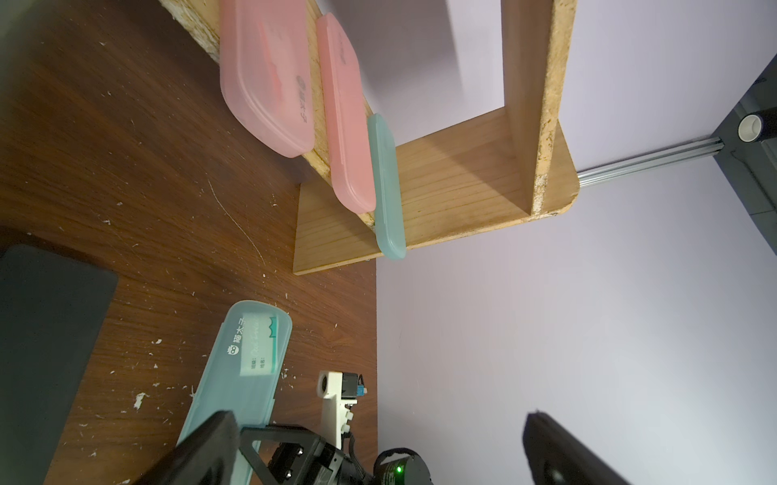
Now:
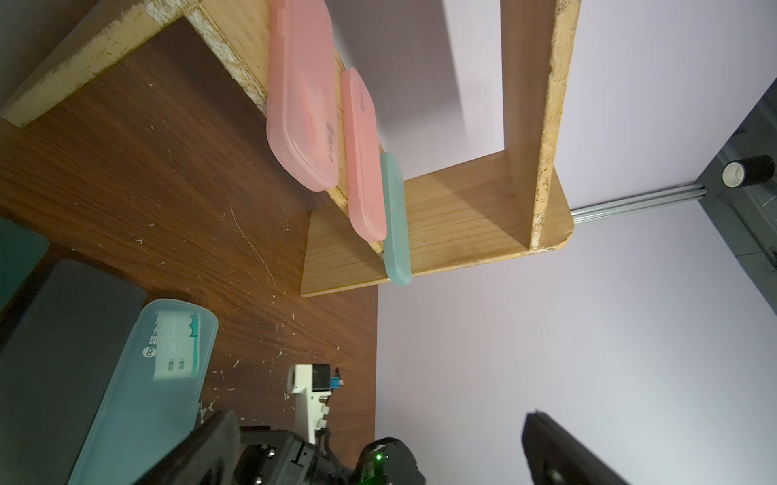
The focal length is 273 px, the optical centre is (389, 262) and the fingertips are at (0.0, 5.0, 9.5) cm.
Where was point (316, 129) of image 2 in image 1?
[282, 82]
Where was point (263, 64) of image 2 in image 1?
[212, 1]
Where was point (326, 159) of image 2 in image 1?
[297, 119]
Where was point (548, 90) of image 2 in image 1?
[553, 18]
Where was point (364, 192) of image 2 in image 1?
[346, 157]
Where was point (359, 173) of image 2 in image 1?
[340, 136]
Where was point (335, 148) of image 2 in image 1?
[309, 106]
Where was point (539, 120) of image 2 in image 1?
[542, 61]
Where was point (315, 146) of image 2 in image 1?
[281, 103]
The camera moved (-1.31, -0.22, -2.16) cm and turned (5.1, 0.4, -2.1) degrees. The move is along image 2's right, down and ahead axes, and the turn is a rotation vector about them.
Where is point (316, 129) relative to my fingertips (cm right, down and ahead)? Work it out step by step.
In image 1: (282, 82)
Lens distortion: small
With the camera's turn undone = (282, 82) rotated by (-5.1, -0.4, 2.1) degrees = (291, 111)
Parallax in x = 291 - 316 = -25 px
Pixels from centre = 291 - 389 = -98 px
Depth = (focal length * move right - pixels from centre * move ahead) / parallax = (273 * (-1.31) - (-98) * (-2.16)) / (-25) = (-357.63 - 211.68) / (-25) = -569.31 / (-25) = 22.8 cm
Right of the camera: about -6.1 cm
Down from the camera: about -10.5 cm
From the fingertips = (right, down, depth) - fingertips = (-6.1, -10.5, 22.8) - (0.0, 5.0, 9.5) = (-6.1, -15.5, 13.3) cm
If I closed now, would that point be between the fingertips? no
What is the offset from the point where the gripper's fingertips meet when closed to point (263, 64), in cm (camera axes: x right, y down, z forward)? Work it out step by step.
In image 1: (212, 1)
Lens distortion: small
With the camera's turn undone = (212, 1) rotated by (-5.1, -0.4, 2.1) degrees = (231, 37)
Parallax in x = 231 - 263 = -32 px
Pixels from centre = 231 - 389 = -158 px
Depth = (focal length * move right - pixels from centre * move ahead) / parallax = (273 * (-1.31) - (-158) * (-2.16)) / (-32) = (-357.63 - 341.28) / (-32) = -698.91 / (-32) = 21.8 cm
Right of the camera: about -10.1 cm
Down from the camera: about -14.9 cm
From the fingertips = (right, down, depth) - fingertips = (-10.1, -14.9, 21.8) - (0.0, 5.0, 9.5) = (-10.1, -19.9, 12.3) cm
If I closed now, would that point be between the fingertips? no
